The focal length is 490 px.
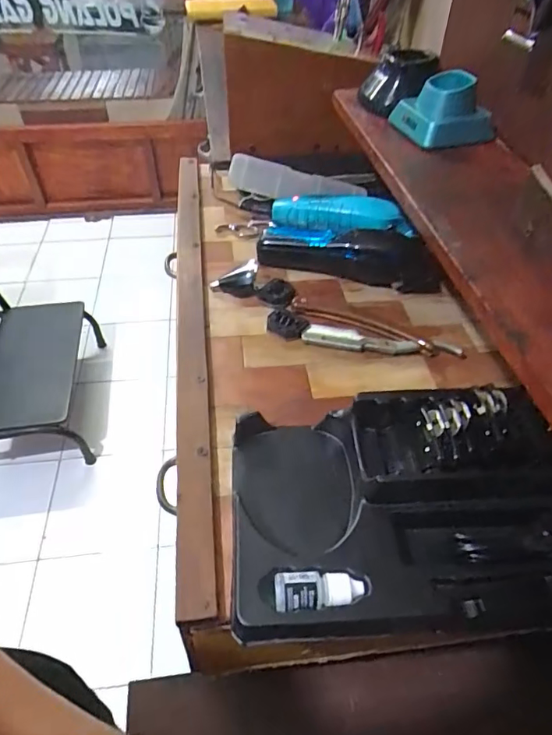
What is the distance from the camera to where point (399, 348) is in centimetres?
41.3

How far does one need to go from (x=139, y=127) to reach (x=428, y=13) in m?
2.029

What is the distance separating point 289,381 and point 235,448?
80mm

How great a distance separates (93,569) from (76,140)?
1958 millimetres

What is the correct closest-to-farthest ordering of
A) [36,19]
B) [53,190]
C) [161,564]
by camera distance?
1. [161,564]
2. [36,19]
3. [53,190]

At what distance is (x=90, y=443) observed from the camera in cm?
148.4

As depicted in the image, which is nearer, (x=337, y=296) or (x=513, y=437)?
(x=513, y=437)

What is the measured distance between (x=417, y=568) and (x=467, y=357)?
0.683ft

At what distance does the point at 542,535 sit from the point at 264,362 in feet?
0.750

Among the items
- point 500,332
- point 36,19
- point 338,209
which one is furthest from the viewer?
point 36,19

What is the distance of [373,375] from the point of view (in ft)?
1.315

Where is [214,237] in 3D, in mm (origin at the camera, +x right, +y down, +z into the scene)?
(-68, -144, 536)

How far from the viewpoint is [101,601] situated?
3.945 feet

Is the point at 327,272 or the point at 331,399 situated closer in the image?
the point at 331,399

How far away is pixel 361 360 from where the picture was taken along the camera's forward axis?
41.0 cm

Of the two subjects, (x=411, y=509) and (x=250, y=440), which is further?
(x=250, y=440)

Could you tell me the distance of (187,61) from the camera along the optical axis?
195.0cm

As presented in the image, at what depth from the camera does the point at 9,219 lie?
2.469 m

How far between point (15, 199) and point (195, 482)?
2.650 meters

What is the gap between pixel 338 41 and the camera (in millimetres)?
626

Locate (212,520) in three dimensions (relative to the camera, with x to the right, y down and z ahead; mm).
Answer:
(-39, 95, 302)

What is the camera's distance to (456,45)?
451 millimetres

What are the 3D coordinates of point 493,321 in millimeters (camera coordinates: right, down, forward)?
(120, -26, 269)
